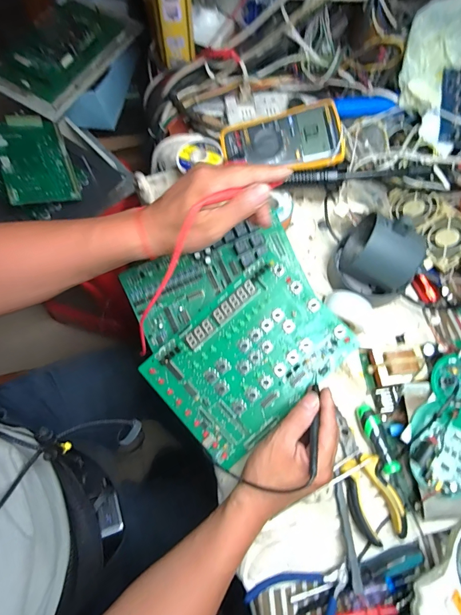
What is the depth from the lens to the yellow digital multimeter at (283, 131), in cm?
52.5
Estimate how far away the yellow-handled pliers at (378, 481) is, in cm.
39.3
